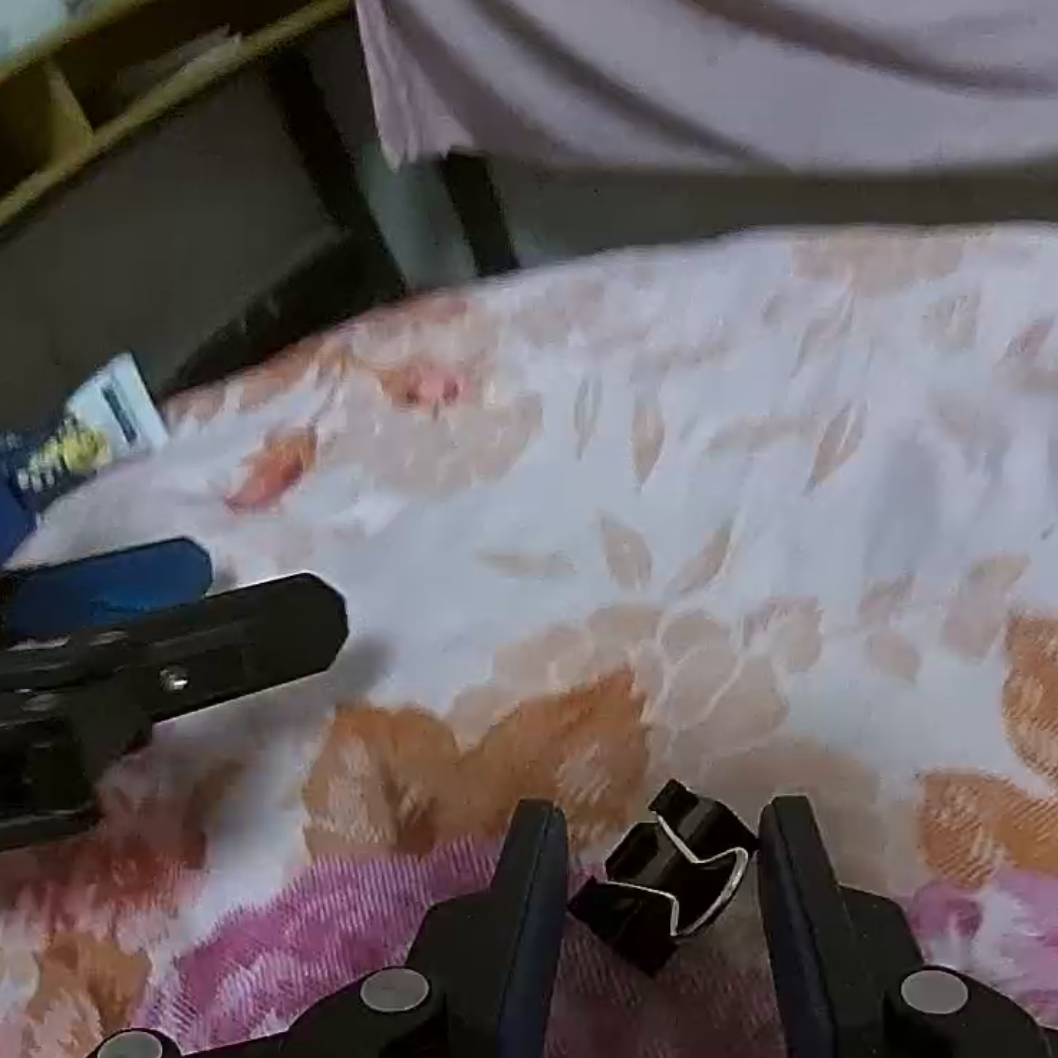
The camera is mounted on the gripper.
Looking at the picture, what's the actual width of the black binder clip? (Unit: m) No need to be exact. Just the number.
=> 0.02
